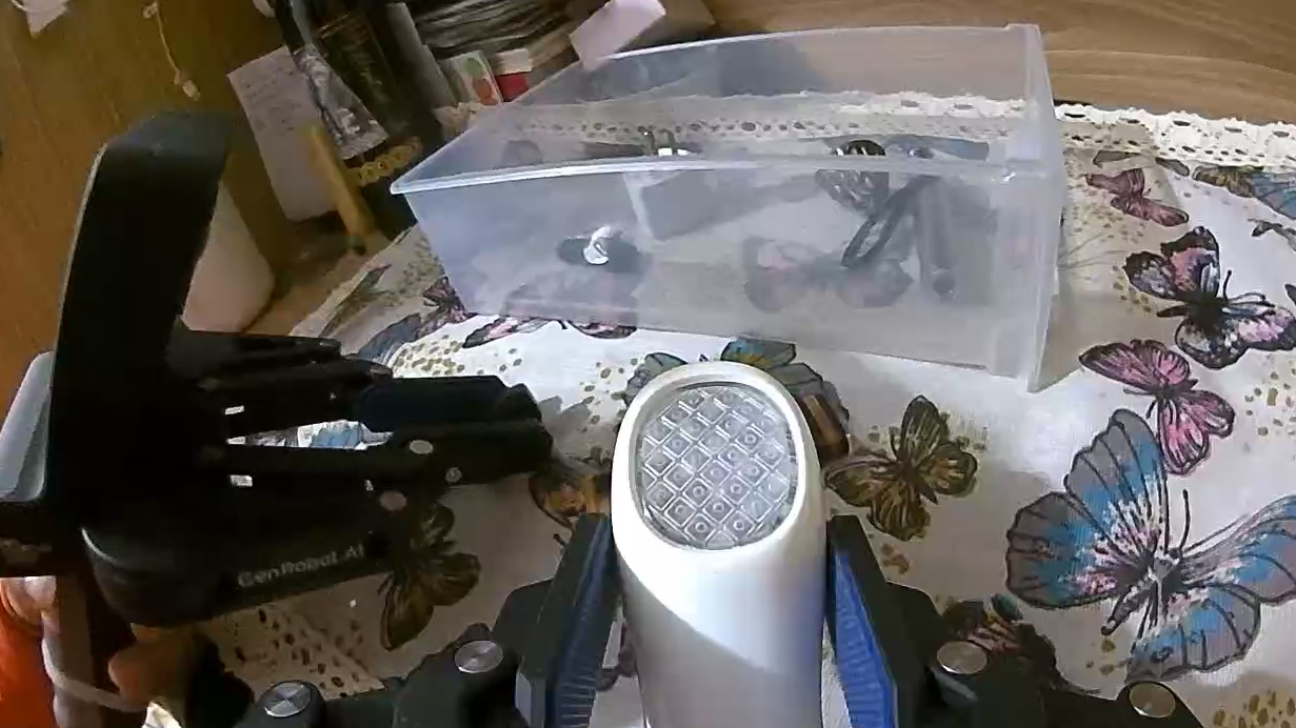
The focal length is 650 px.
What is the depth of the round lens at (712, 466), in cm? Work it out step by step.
Real span ≈ 2.7 cm
Edges: (637, 466), (798, 466)
Span in the image = 798 - 637 = 161 px
Distance from the camera = focal length · real span / span in the image = 650 · 2.7 / 161 = 10.9 cm
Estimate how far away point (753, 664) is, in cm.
9.0
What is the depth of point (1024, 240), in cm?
15.8
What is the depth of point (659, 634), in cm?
9.3
